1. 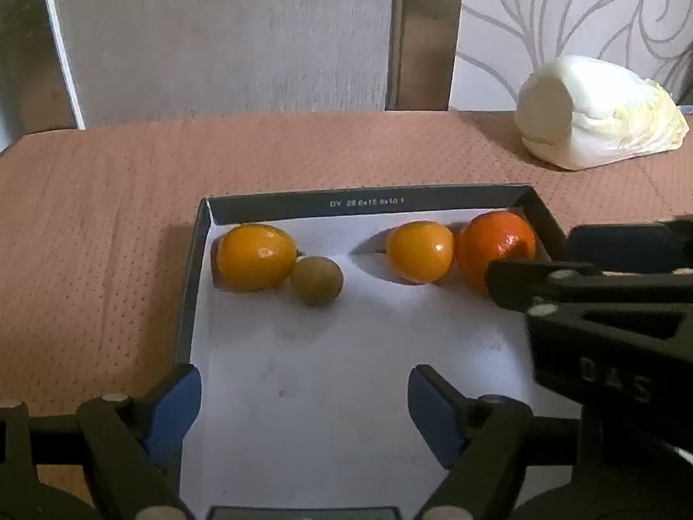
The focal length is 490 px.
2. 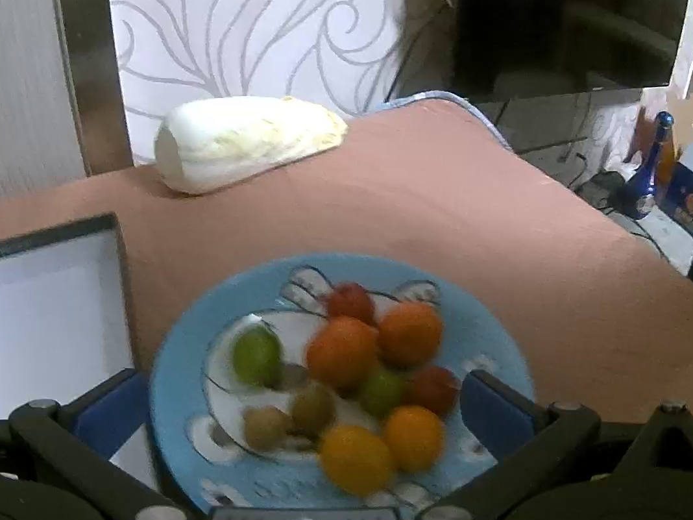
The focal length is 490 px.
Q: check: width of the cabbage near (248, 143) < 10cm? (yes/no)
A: Yes
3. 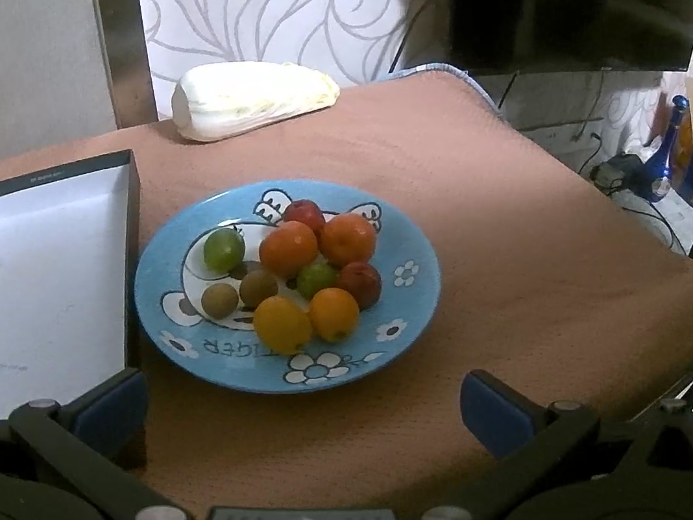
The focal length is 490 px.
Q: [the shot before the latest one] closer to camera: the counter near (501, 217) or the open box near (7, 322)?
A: open box
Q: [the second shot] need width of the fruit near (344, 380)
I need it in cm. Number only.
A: 3.7
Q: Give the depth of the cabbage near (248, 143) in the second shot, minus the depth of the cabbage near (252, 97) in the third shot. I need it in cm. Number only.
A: -7.5
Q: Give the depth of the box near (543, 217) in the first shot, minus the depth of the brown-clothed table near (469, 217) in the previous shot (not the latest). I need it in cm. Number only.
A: -19.8
